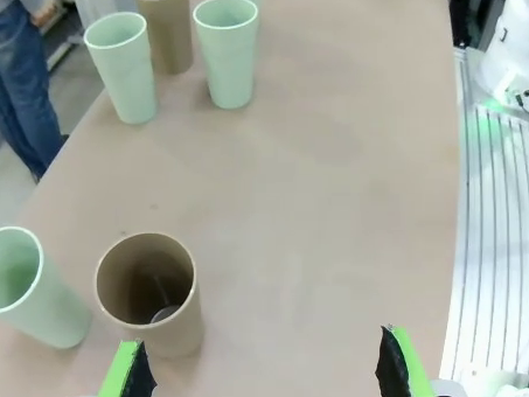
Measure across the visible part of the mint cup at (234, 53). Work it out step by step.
True span ≈ 7.5 cm
Edge pixels: (202, 53), (255, 53)
Span in pixels = 255 − 202 = 53 px
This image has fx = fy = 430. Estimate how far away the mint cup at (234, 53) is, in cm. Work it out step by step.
Depth = focal length × true span / span in pixels = 430 × 7.5 / 53 = 60.8 cm
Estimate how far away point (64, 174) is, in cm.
60.8
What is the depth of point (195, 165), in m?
0.601
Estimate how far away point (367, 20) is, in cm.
78.1
